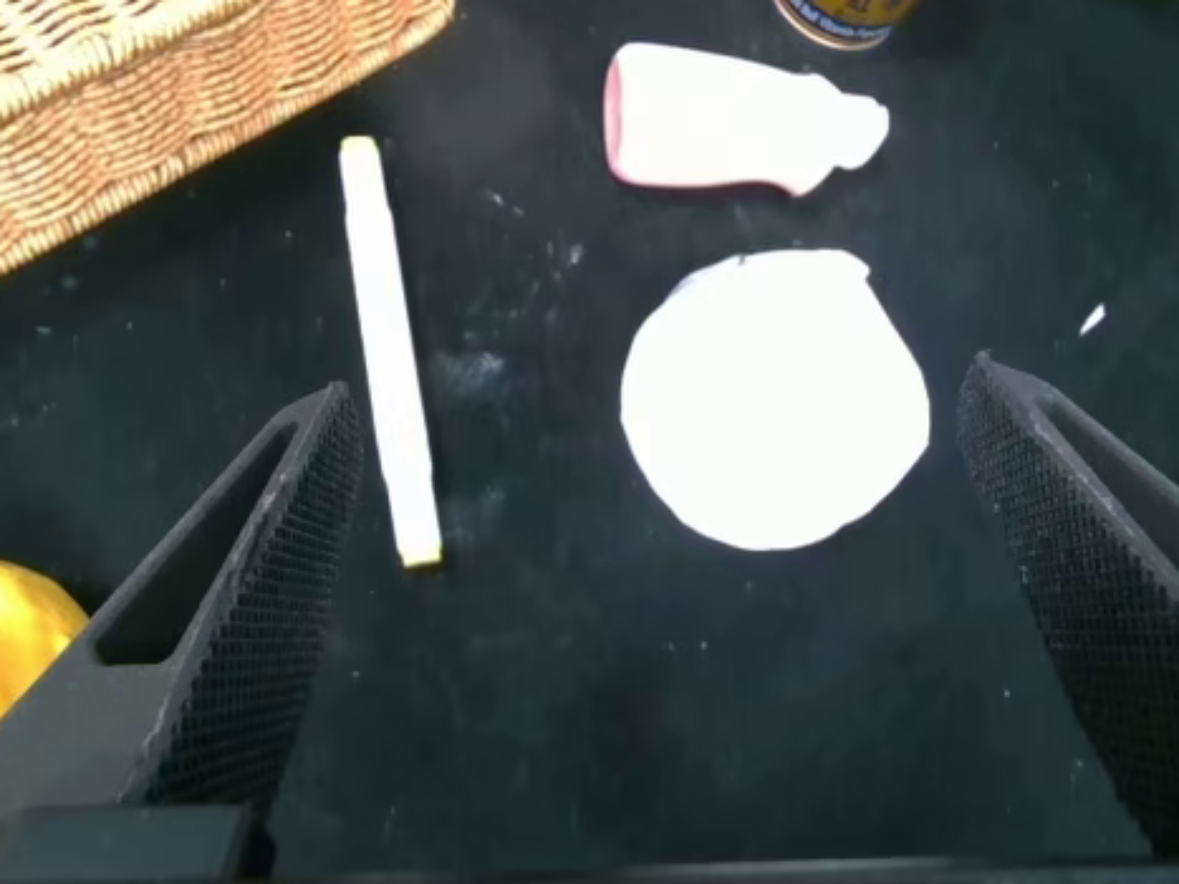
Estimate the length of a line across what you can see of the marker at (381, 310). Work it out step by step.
Real size ≈ 15.3 cm
Edge pixels: (354, 136), (422, 568)
Size in pixels = √((422 - 354)² + (568 - 136)²) = 437 px
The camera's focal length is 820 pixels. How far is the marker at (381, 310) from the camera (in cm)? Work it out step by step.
Distance = focal length · real size / size in pixels = 820 · 15.3 / 437 = 28.7 cm
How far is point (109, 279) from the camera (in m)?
0.267
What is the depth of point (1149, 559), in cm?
8.2
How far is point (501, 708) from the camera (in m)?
0.258
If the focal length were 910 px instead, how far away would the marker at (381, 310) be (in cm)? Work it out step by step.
Distance = focal length · real size / size in pixels = 910 · 15.3 / 437 = 31.9 cm
